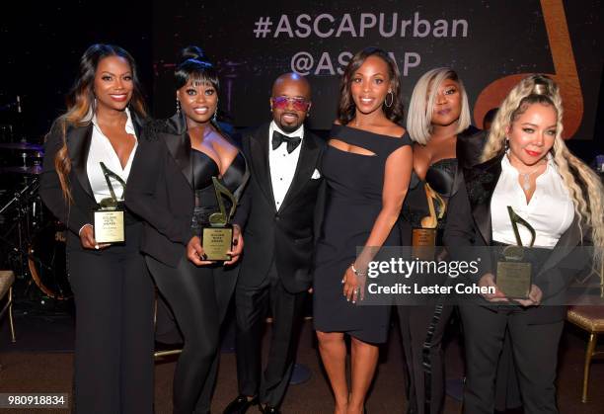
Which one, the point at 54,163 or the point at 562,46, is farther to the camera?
the point at 562,46

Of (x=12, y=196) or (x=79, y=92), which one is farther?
(x=12, y=196)

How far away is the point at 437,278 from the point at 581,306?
1.63m

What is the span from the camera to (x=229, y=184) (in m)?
2.69

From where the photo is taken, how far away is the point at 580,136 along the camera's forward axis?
5492 millimetres

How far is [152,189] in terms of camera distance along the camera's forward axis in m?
2.55

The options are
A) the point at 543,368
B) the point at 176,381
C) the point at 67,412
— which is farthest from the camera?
the point at 67,412

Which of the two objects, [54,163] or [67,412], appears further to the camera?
[67,412]

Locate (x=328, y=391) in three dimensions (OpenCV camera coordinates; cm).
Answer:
(17, 123, 348)

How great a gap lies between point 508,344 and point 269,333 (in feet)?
8.28

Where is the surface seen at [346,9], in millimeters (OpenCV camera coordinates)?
(461, -2026, 5363)

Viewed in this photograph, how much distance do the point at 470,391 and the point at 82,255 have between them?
1.91 metres

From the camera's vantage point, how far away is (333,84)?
216 inches

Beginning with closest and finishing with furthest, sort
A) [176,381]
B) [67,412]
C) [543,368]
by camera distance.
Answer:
[543,368]
[176,381]
[67,412]

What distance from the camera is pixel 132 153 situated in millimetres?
2604

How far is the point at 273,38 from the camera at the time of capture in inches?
214

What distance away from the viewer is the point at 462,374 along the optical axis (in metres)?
3.85

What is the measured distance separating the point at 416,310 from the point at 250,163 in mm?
1191

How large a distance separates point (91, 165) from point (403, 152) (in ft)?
4.95

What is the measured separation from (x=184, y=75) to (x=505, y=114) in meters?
1.53

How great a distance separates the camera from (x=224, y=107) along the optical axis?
5.53m

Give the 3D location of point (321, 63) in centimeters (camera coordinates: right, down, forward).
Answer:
(20, -149, 545)

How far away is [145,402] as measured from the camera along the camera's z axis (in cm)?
268
